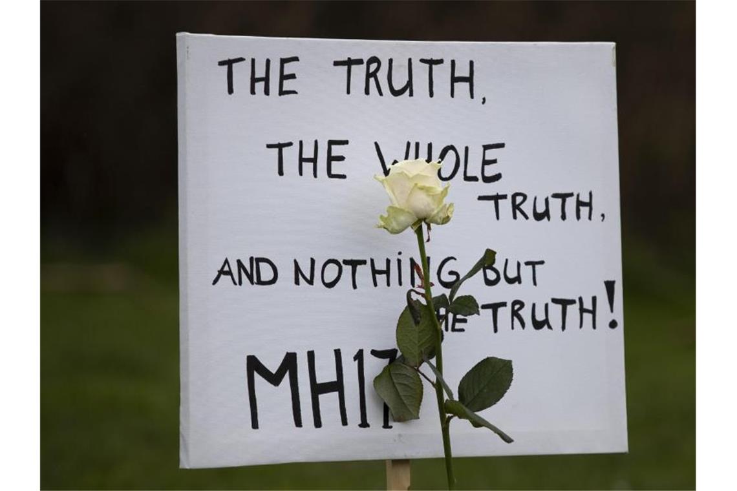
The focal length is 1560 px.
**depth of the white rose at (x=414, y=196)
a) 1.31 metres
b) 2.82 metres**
a) 1.31 metres

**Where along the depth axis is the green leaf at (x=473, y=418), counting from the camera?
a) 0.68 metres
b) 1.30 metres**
b) 1.30 metres

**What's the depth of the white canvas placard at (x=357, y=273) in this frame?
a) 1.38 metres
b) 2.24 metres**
a) 1.38 metres

